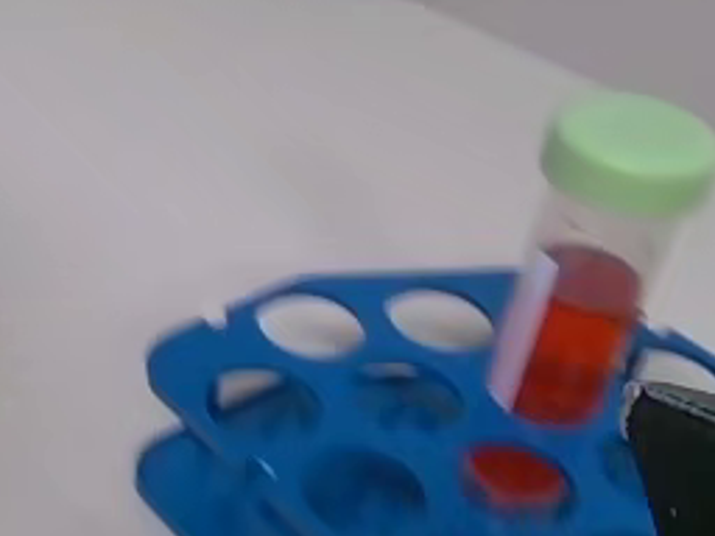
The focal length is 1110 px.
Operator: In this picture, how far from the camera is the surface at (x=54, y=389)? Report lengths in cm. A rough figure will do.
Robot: Its depth is about 32 cm.
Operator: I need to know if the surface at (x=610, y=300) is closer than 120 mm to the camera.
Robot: no
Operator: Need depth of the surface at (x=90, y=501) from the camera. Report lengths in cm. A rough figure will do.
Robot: Estimated at 29 cm.
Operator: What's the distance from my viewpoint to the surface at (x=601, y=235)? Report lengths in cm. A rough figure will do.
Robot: I'd say 25 cm.
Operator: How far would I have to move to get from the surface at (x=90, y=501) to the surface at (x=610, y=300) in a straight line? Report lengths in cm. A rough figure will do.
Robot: Roughly 14 cm.
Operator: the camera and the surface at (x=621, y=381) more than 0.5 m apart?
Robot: no
